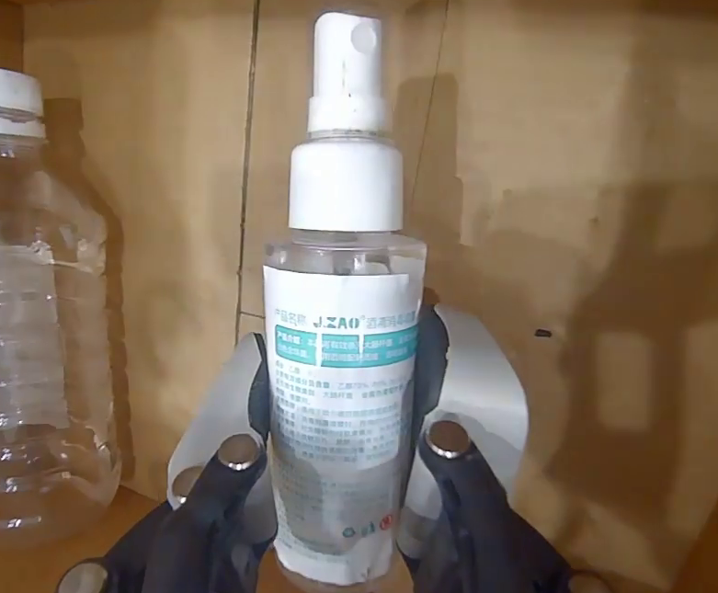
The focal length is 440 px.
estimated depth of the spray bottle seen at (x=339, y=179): 3.6 inches
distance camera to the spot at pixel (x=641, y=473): 4.7 inches
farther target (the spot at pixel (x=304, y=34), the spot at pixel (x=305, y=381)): The spot at pixel (x=304, y=34)
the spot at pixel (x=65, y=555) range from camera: 6.8 inches
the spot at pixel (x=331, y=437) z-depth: 3.7 inches
